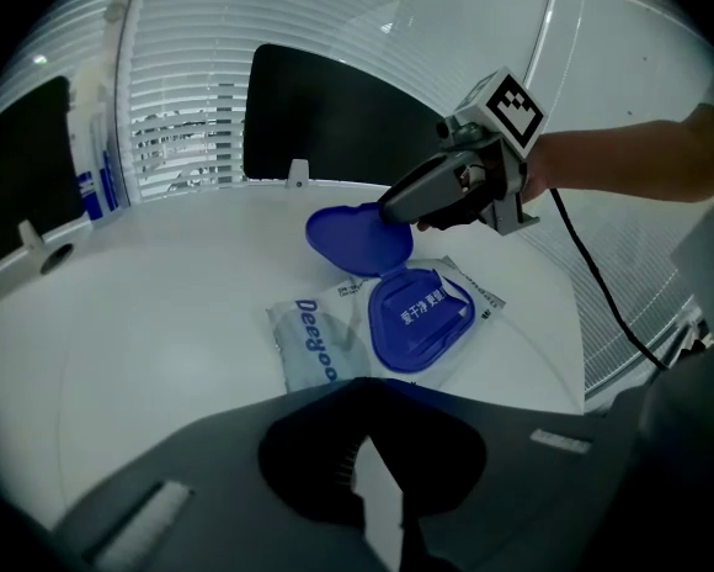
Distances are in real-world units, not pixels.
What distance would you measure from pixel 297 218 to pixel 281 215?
0.03 m

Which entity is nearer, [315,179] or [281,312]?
[281,312]

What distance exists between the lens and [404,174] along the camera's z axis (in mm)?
456

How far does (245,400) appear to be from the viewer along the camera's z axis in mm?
89

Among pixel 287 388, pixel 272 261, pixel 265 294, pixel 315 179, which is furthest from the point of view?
pixel 315 179

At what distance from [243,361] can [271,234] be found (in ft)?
0.52

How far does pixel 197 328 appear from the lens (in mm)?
110

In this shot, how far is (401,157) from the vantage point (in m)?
0.41

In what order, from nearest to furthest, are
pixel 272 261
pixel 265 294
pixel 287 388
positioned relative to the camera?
1. pixel 287 388
2. pixel 265 294
3. pixel 272 261

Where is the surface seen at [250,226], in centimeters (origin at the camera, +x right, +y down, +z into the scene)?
(-13.6, -7.6, 21.6)

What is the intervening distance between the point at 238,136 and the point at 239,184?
0.289 feet

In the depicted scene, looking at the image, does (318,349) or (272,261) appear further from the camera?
(272,261)

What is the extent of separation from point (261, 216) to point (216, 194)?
133 mm

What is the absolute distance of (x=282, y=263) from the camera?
181 millimetres

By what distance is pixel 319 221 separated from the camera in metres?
0.15

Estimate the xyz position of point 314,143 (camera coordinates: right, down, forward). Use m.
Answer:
(-0.083, -0.270, 0.301)

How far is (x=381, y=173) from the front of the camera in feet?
1.38

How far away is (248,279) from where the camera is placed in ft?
0.51

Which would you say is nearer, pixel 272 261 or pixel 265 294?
pixel 265 294

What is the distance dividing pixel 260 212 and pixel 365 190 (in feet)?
0.86

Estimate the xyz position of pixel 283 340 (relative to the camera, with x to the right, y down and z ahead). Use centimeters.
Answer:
(-5.1, 3.8, 12.2)

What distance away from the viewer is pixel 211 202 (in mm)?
242

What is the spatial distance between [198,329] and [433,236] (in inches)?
13.89
